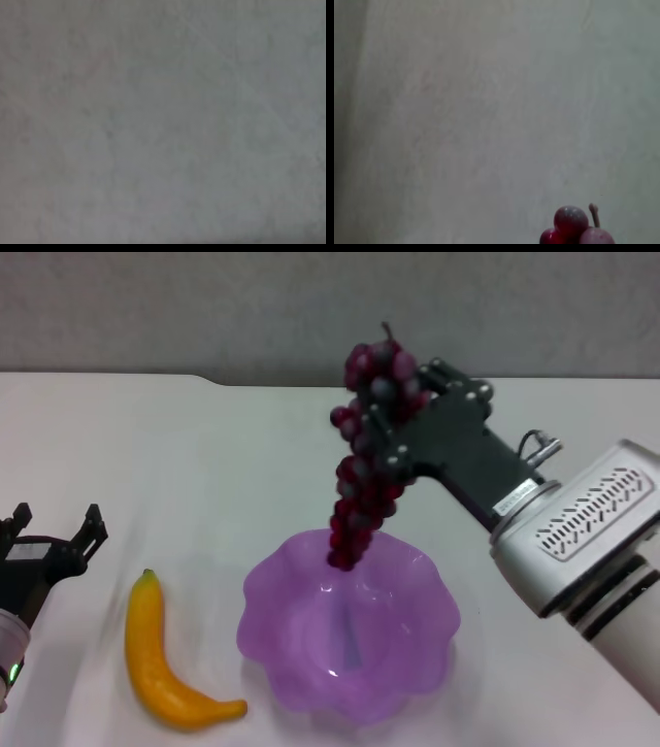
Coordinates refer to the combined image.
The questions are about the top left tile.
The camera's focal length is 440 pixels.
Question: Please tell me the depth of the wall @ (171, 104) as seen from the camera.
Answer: 53 centimetres

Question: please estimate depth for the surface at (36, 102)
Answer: 53 centimetres

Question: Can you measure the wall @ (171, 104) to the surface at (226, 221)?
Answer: 16 centimetres

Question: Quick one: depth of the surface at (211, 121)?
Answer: 53 centimetres

